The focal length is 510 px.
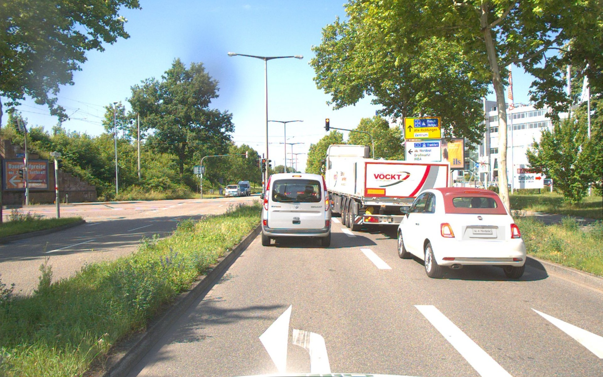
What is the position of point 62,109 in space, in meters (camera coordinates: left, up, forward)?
(11.21, 3.32, 23.30)

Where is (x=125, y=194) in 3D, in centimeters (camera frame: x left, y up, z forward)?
(2002, -95, 5607)

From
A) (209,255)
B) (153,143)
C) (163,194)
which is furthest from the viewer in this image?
(153,143)

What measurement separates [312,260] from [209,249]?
2.04 m

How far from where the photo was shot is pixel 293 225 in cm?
1223

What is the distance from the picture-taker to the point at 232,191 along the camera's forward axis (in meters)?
76.3

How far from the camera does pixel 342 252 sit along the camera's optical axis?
1170 centimetres

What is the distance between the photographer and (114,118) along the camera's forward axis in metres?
65.9

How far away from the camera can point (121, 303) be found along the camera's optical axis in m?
4.89

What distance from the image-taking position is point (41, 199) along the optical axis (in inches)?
1987

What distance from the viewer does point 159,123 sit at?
78909 millimetres

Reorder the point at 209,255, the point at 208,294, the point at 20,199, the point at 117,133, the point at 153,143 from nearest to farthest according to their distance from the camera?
1. the point at 208,294
2. the point at 209,255
3. the point at 20,199
4. the point at 117,133
5. the point at 153,143

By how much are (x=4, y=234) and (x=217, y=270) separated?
11.9 m

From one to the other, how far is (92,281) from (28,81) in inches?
684

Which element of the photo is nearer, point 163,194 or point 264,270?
point 264,270

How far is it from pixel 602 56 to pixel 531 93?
12.2ft

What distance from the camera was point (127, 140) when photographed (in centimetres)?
6755

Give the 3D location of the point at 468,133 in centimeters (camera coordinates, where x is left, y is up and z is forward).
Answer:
(-948, 291, 2962)

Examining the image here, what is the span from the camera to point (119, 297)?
4.82 meters

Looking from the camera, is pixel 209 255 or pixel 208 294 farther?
pixel 209 255

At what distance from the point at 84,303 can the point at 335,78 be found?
2569 centimetres

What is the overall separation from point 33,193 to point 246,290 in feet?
164

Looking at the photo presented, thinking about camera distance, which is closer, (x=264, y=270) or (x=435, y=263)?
(x=435, y=263)
